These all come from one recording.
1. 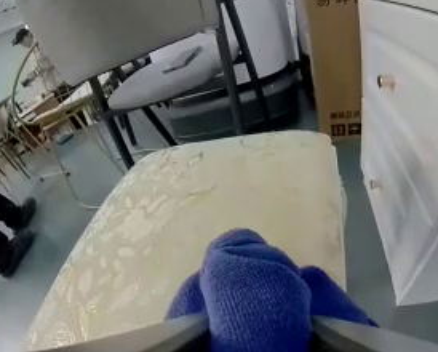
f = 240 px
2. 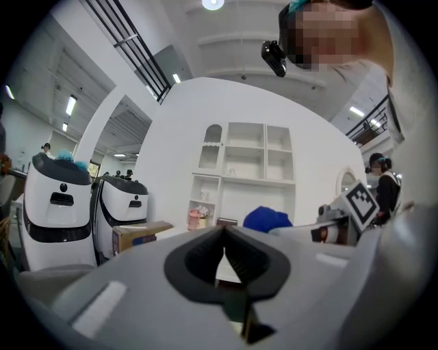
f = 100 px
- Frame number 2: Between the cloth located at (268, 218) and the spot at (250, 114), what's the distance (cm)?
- 159.4 centimeters.
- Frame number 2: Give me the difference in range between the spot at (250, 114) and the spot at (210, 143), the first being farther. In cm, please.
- 33.4 centimeters.
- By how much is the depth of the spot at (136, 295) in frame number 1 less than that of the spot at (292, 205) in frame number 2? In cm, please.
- 70.4 centimeters.
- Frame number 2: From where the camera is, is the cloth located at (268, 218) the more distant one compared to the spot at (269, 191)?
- No.
